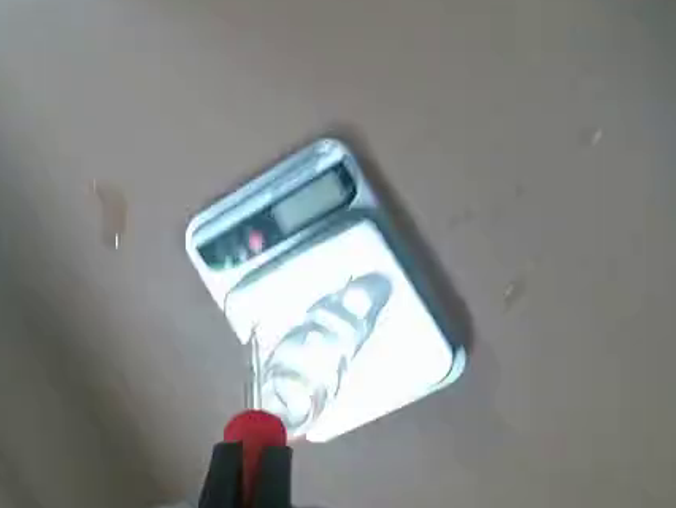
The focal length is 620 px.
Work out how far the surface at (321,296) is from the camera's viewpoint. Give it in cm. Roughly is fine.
About 46 cm.

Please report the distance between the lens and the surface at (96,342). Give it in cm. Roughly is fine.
I'd estimate 54 cm.

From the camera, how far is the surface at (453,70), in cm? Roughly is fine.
The surface at (453,70) sits about 44 cm away.

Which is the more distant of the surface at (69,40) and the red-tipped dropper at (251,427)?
Probably the surface at (69,40).

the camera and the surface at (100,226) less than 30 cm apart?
no

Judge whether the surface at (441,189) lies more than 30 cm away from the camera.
yes

